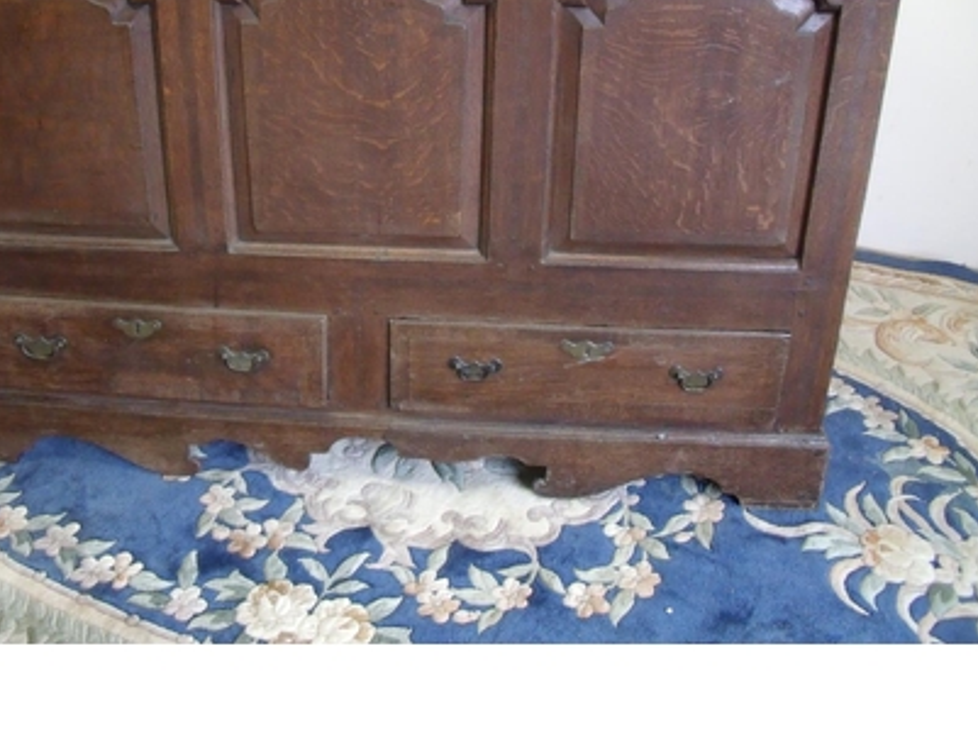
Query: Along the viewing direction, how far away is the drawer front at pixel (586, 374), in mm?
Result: 1874
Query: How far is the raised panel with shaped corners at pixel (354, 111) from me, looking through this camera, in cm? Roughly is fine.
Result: 178
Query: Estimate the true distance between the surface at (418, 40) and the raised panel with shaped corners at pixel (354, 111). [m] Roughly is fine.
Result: 0.13
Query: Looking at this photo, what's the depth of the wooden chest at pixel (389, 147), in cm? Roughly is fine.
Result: 179
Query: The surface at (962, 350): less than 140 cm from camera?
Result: no
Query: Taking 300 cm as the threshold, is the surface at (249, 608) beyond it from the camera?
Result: no
